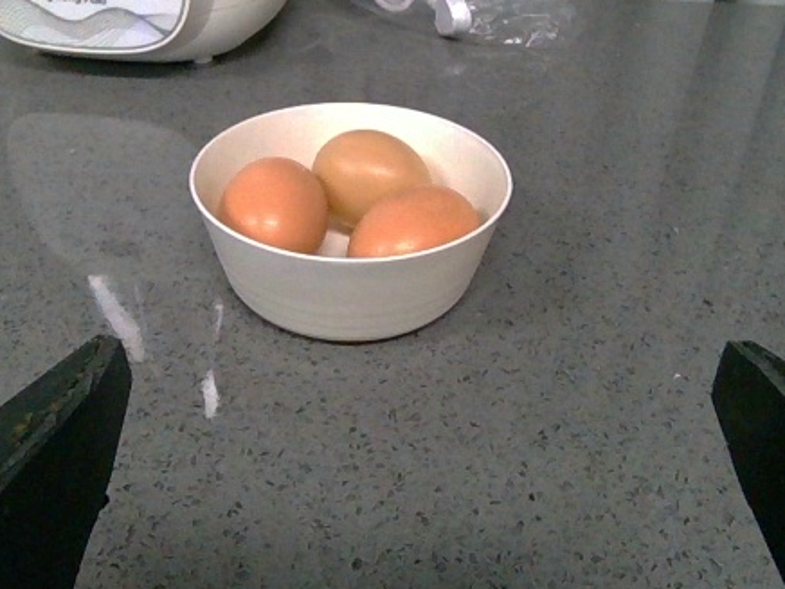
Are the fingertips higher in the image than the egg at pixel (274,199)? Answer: No.
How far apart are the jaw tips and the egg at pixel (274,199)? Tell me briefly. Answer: 0.173 m away.
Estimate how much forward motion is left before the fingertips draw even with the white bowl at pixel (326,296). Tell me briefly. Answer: About 0.111 m.
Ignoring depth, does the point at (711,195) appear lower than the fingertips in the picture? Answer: No.
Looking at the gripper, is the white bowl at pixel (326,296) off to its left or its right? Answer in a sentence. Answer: I'm going with left.
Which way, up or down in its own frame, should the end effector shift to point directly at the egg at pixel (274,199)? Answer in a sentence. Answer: The gripper should go down.
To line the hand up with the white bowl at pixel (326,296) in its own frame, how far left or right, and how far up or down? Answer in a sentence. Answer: Shift 0.016 m left and 0.076 m down.
